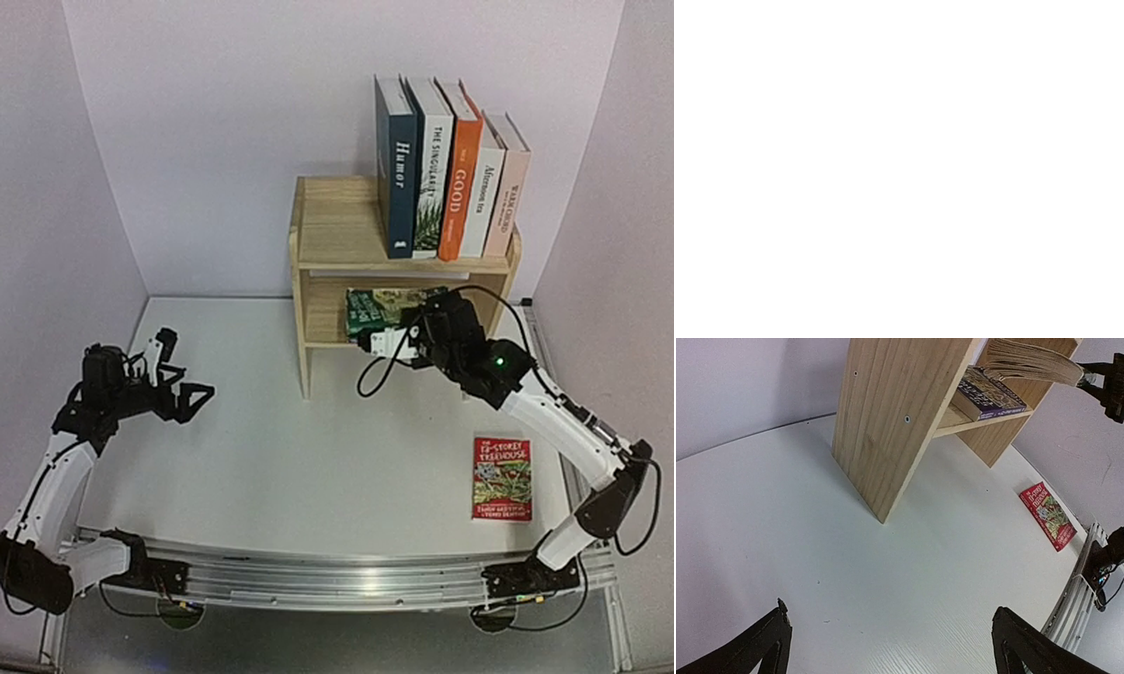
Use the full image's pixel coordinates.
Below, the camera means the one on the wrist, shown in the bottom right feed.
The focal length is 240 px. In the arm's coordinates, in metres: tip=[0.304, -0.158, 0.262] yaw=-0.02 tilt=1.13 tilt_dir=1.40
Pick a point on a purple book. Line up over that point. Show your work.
Purple book: at (988, 395)
Where the gripper would land: (841, 649)
Error right in the picture: about 0.170 m
Error up in the picture: about 0.344 m
Picture right, in the arm's axes = (cos(yaw), sin(yaw)) = (cos(-0.02), sin(-0.02)) = (1.000, -0.020)
Picture up, in the arm's axes = (-sin(yaw), cos(yaw)) = (0.020, 1.000)
Move = error right * picture right + error up * picture up = 0.170 * (1.000, -0.020) + 0.344 * (0.020, 1.000) = (0.177, 0.341) m
New position = tip + move = (0.304, -0.158) + (0.177, 0.341) = (0.481, 0.183) m
Distance to move = sqrt(0.177^2 + 0.341^2) = 0.384 m
Lined up already (within 0.02 m)? 0.384 >= 0.02, so no
